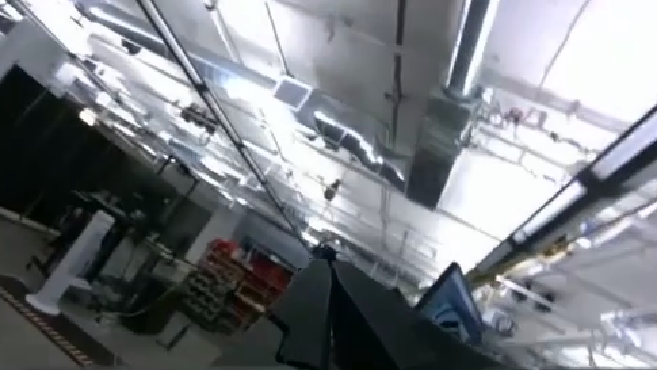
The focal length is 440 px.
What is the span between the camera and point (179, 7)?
4000mm

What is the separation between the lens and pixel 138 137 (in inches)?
197.56

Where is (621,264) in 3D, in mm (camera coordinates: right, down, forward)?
(2483, 686, 3915)

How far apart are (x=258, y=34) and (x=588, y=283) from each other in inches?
153.74

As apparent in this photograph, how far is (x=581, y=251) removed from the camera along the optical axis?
404.8 cm

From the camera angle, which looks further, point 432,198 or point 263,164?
point 263,164

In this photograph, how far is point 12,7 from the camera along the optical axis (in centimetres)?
441.0

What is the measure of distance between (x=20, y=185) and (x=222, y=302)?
8.529ft

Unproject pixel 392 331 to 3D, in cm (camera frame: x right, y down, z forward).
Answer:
(1.0, 2.3, 6.9)

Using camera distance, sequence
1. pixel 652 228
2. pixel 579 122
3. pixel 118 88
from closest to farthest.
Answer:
pixel 579 122 < pixel 652 228 < pixel 118 88

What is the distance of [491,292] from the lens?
16.127ft

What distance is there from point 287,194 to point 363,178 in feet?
3.27

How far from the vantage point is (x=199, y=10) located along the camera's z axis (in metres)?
3.88

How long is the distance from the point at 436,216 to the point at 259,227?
197.7 centimetres

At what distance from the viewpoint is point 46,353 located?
2.79 m

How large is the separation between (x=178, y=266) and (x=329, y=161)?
6.712ft

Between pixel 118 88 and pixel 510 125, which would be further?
pixel 118 88

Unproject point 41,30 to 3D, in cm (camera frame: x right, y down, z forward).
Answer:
(-316.1, -170.4, 459.4)

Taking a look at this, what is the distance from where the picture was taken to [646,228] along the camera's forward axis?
3.42 metres

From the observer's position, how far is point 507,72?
2.85 meters

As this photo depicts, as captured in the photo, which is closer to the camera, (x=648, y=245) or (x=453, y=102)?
(x=453, y=102)

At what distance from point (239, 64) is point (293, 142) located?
3.628ft

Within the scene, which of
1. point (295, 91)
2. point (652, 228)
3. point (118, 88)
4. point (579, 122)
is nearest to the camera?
point (579, 122)
